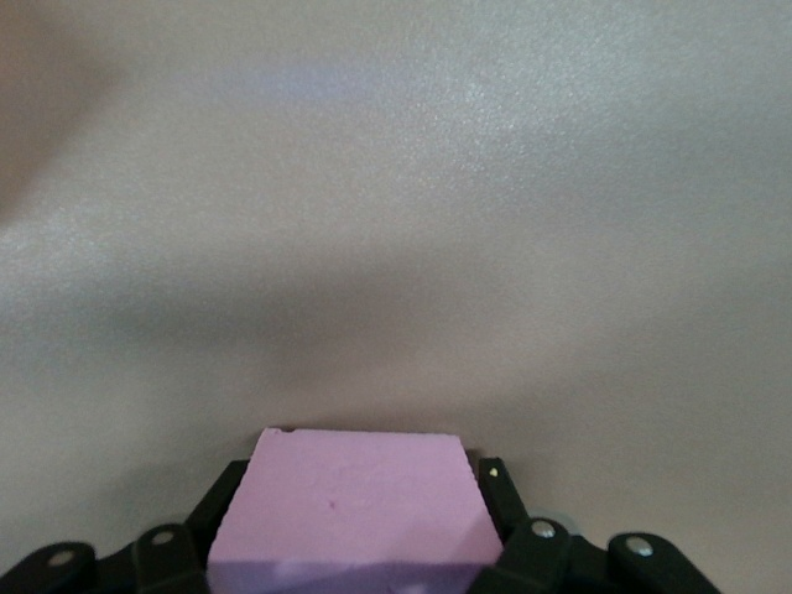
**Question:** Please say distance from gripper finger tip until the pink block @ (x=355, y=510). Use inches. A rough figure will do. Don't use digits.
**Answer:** Two inches.

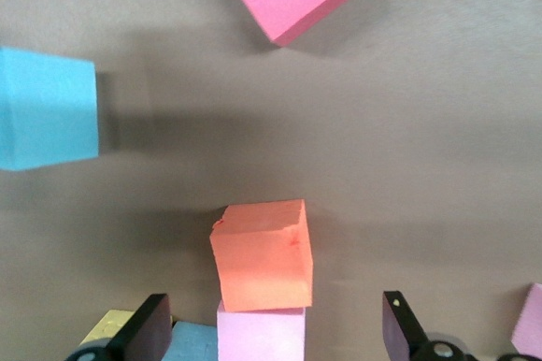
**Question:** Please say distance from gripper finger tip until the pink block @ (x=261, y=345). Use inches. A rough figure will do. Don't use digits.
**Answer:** Five inches.

